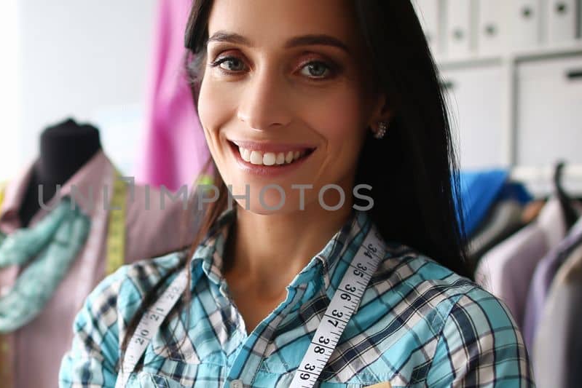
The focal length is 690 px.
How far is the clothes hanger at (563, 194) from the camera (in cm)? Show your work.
Opposite edges: (556, 161), (572, 226)
True size ~ 12.9 cm
Size in the image = sqrt((572 - 556)**2 + (226 - 161)**2) = 67 px
Depth = focal length * true size / size in the image = 690 * 12.9 / 67 = 132.9 cm
